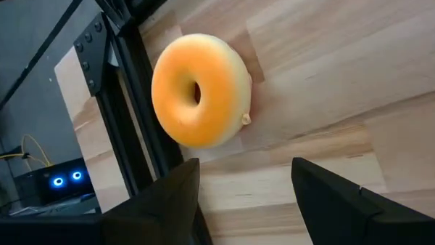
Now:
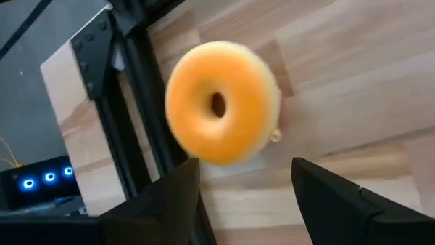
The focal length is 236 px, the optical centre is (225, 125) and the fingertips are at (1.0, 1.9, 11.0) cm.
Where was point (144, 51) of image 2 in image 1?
[135, 48]
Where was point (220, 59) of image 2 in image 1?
[192, 51]
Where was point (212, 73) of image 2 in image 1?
[186, 63]
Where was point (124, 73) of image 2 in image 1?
[120, 70]
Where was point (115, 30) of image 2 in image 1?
[109, 31]
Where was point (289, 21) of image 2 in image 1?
[257, 11]
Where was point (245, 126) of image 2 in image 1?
[216, 111]
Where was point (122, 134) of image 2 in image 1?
[121, 126]
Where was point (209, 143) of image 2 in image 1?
[187, 129]
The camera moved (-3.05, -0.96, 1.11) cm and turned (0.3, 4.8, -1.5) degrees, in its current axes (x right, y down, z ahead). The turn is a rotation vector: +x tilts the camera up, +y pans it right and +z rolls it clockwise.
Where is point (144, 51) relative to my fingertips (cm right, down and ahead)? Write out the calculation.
In image 1: (135, 48)
Lens distortion: small
With the camera's turn undone = (135, 48) rotated by (-0.3, -4.8, 1.5) degrees = (114, 44)
Parallax in x = 114 − 144 = -30 px
Pixels from centre = 114 − 225 = -111 px
Depth = (focal length × move right − pixels from centre × move ahead) ÷ parallax = (236 × (-3.05) − (-111) × 1.11) ÷ (-30) = (-719.8 − (-123.21)) ÷ (-30) = -596.59 ÷ (-30) = 19.9 cm
Right of the camera = (x − centre x) × depth ÷ focal length = (144 − 225) × 19.9 ÷ 236 = -6.8 cm
Down from the camera = (y − centre y) × depth ÷ focal length = (51 − 125) × 19.9 ÷ 236 = -6.2 cm
Offset = (right, down, depth) − fingertips = (-6.8, -6.2, 19.9) − (1.0, 1.9, 11.0) = (-7.8, -8.1, 8.9) cm
Would the fingertips close on that exact spot? no
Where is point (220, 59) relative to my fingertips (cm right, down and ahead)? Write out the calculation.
In image 1: (192, 51)
Lens distortion: small
With the camera's turn undone = (192, 51) rotated by (-0.3, -4.8, 1.5) degrees = (174, 50)
Parallax in x = 174 − 220 = -46 px
Pixels from centre = 174 − 225 = -51 px
Depth = (focal length × move right − pixels from centre × move ahead) ÷ parallax = (236 × (-3.05) − (-51) × 1.11) ÷ (-46) = (-719.8 − (-56.61)) ÷ (-46) = -663.19 ÷ (-46) = 14.4 cm
Right of the camera = (x − centre x) × depth ÷ focal length = (220 − 225) × 14.4 ÷ 236 = -0.3 cm
Down from the camera = (y − centre y) × depth ÷ focal length = (59 − 125) × 14.4 ÷ 236 = -4.0 cm
Offset = (right, down, depth) − fingertips = (-0.3, -4.0, 14.4) − (1.0, 1.9, 11.0) = (-1.3, -5.9, 3.4) cm
Would the fingertips close on that exact spot? no
